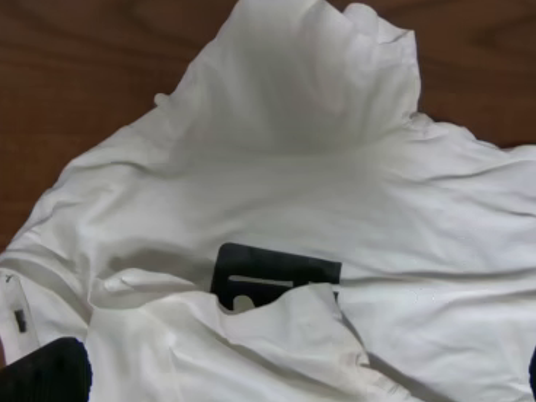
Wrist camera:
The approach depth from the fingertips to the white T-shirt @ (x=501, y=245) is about 9.3 in.
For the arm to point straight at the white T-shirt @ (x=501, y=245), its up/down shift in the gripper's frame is 4.8 in down.
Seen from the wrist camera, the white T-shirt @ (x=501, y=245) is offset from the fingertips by 5.7 in right.
